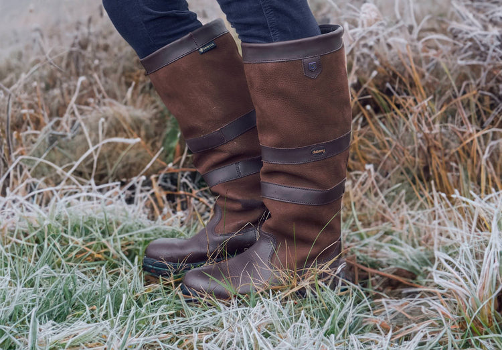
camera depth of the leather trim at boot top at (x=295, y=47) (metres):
1.124
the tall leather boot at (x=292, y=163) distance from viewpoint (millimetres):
1196
